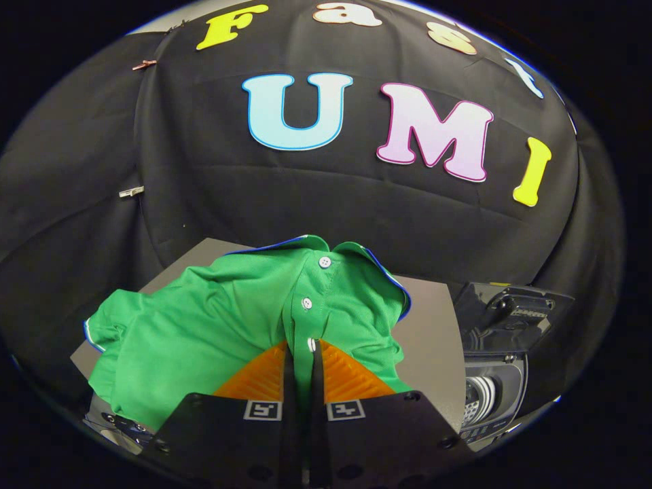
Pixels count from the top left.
[INFO] the spot at column 333, row 391 distance from viewpoint: 8 centimetres.
[INFO] farther-by the spot at column 331, row 193 vs the spot at column 412, row 311: 46 centimetres.
[INFO] spatial distance the spot at column 240, row 242 to the spot at column 248, row 152: 41 centimetres.
[INFO] closest between the spot at column 471, row 166 and the spot at column 240, row 242: The spot at column 471, row 166.
[INFO] the spot at column 248, row 152 distance to camera: 65 centimetres.
[INFO] the spot at column 371, row 382 z-depth: 9 centimetres.
[INFO] real distance the spot at column 412, row 311 to the spot at column 371, row 382: 19 centimetres.
